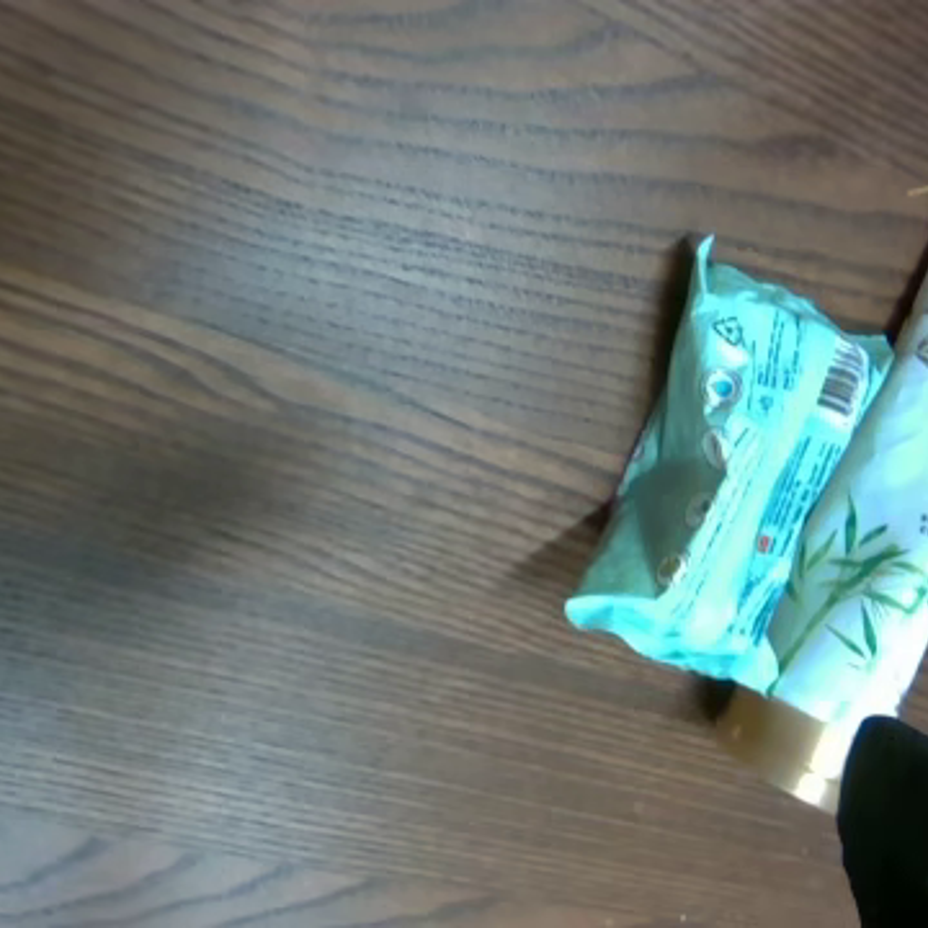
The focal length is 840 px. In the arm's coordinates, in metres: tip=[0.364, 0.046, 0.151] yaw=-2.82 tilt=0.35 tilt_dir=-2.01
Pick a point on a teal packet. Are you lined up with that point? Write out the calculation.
Teal packet: at (774, 377)
Going straight down, the gripper lands at: (257, 472)
Gap right in the image ≈ 0.149 m
Gap up in the image ≈ 0.028 m
Image right, in the arm's axes = (cos(yaw), sin(yaw)) = (cos(-2.82), sin(-2.82)) = (-0.949, -0.316)
Image up, in the arm's axes = (-sin(yaw), cos(yaw)) = (0.316, -0.949)
Move = gap right × image right + gap up × image up = 0.149 × (-0.949, -0.316) + 0.028 × (0.316, -0.949) = (-0.133, -0.074) m
Goal = tip + move = (0.364, 0.046) + (-0.133, -0.074) = (0.231, -0.028) m
Distance to move = √((-0.133)² + (-0.074)²) = 0.152 m
Lined up (within 0.02 m)? 0.152 ≥ 0.02, so no
